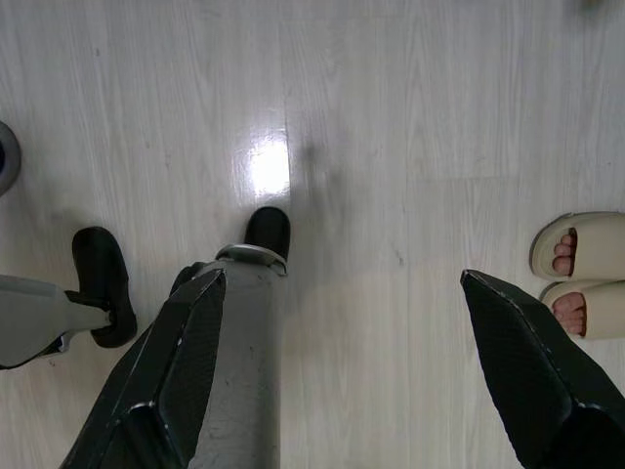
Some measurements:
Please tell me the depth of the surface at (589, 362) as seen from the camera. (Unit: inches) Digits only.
2.8

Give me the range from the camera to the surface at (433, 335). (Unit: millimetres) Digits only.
666

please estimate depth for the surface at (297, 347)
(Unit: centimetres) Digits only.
65.7

